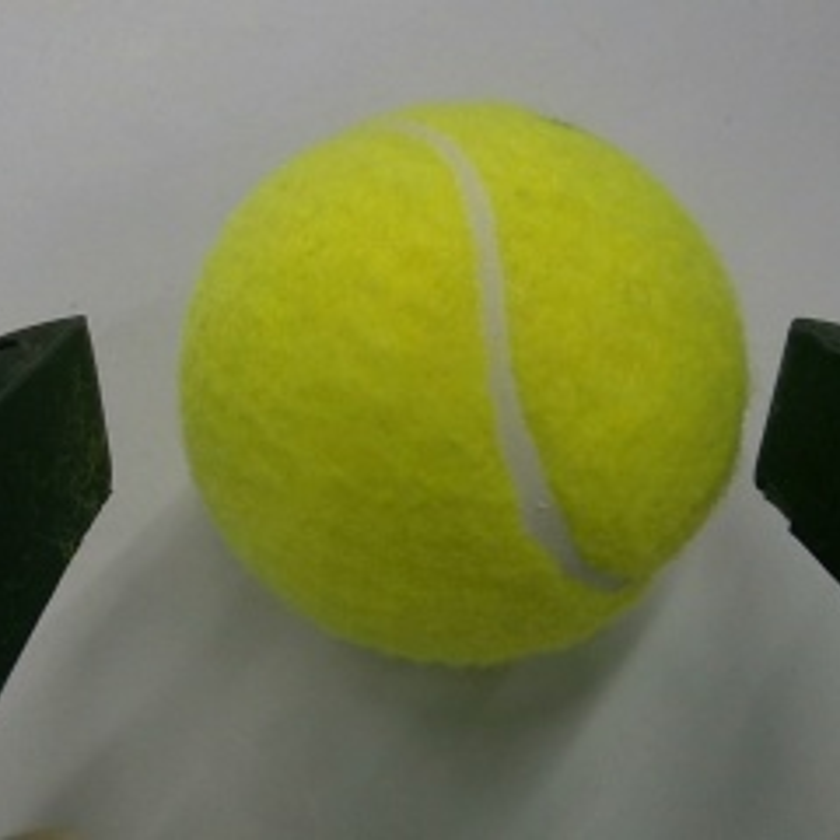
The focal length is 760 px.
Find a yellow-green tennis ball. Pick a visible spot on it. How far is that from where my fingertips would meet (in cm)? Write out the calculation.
Where the fingertips would meet: at (418, 387), depth ≈ 10.8 cm
Yellow-green tennis ball: at (463, 365), depth ≈ 6.4 cm
Ahead = object depth - fingertip depth = 6.4 - 10.8 = -4.4 cm
Right of the fingertips ≈ 0.2 cm
Down from the fingertips ≈ 0.0 cm
Straight-line distance = sqrt(ahead^2 + right^2 + down^2) = sqrt((-4.4)^2 + 0.2^2 + 0.0^2) = 4.4 cm
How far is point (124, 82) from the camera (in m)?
0.159
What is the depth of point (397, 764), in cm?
10.6
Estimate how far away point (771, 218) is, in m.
0.152
